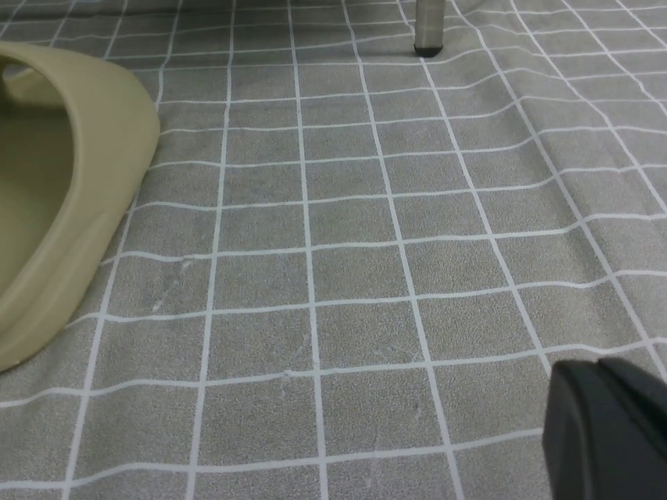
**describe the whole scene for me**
The camera looks across a surface covered by grey fabric with a white grid pattern. A curved olive-tan item is cut off by the left edge, and a post with a dark foot stands at the top. A dark piece, probably the gripper, pokes in at the bottom right, and the middle of the fabric has no objects on it.

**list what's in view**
A grey cloth with white grid lines, part of a curved olive-tan object at the left, a pale leg with a dark foot at the top, and a dark gripper part at the lower right.

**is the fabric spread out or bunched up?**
It's spread out, with some gentle ripples.

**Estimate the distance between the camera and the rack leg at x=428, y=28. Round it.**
0.48 m.

